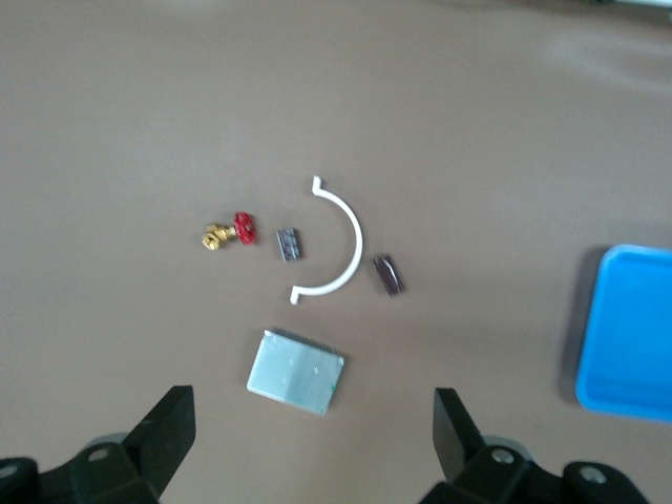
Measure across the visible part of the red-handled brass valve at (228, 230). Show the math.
Physical size ≈ 7.9 cm
Edge pixels: (204, 234), (254, 226)
Apparent size = √((254 - 204)² + (234 - 226)²) = 51 px
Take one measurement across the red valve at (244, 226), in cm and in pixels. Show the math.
Physical size ≈ 4.8 cm
Edge pixels: (242, 212), (247, 243)
Apparent size = √((247 - 242)² + (243 - 212)²) = 31 px
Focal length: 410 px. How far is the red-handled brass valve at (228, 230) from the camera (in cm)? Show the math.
Distance = focal length · physical size / apparent size = 410 · 7.9 / 51 = 63.5 cm
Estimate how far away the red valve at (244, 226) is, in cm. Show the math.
Distance = focal length · physical size / apparent size = 410 · 4.8 / 31 = 63.5 cm
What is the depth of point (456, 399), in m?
0.147
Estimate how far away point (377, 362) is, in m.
0.667
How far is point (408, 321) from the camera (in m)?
0.659
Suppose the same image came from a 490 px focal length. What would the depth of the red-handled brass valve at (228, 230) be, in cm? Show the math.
Distance = focal length · physical size / apparent size = 490 · 7.9 / 51 = 75.9 cm
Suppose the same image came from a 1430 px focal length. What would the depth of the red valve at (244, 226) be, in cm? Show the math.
Distance = focal length · physical size / apparent size = 1430 · 4.8 / 31 = 221.4 cm
